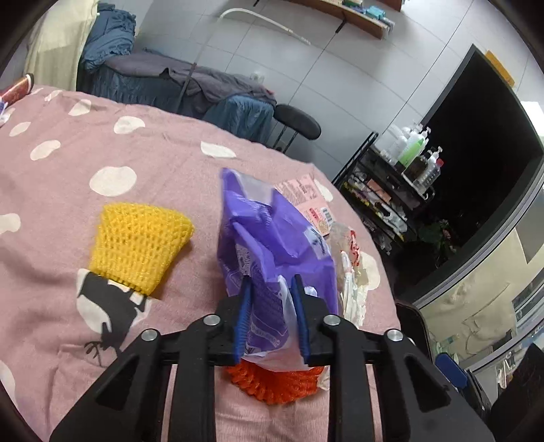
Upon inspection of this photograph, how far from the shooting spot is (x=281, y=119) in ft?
3.686

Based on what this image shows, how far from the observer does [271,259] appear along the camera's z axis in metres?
0.116

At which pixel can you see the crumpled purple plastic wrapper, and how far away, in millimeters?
(272,238), 125 millimeters

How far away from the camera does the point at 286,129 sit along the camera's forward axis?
1.198m

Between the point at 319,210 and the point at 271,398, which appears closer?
the point at 271,398

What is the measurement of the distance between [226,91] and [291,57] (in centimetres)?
69.5

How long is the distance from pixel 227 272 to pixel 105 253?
0.344 ft

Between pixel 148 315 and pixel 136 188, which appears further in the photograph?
pixel 136 188

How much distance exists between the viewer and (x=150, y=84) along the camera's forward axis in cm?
68.0

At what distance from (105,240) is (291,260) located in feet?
0.500

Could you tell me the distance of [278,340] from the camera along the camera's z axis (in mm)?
96

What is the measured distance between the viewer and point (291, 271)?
121 millimetres

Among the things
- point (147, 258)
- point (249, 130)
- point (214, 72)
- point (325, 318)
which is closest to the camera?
point (325, 318)

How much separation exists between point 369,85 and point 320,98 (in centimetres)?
32.7

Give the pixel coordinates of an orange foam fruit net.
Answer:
(272, 384)

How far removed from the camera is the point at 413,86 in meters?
0.797

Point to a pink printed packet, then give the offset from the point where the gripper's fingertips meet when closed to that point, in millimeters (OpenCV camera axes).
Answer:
(306,201), offset (49, -74, 173)

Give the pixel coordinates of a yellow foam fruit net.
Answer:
[139, 248]

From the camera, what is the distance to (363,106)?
100.6 centimetres

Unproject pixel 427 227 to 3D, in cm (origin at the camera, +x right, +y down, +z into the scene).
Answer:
(159.0, 0.1, 172.9)

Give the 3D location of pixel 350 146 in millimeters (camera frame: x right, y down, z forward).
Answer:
(474, -499, 1158)
